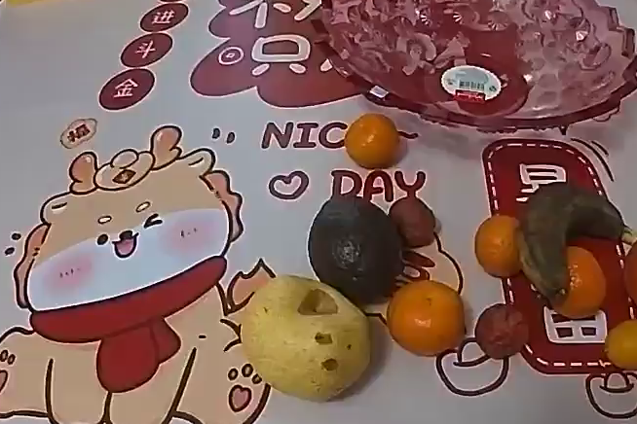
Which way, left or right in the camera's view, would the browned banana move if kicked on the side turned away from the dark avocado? left
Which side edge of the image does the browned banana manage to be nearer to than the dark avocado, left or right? right
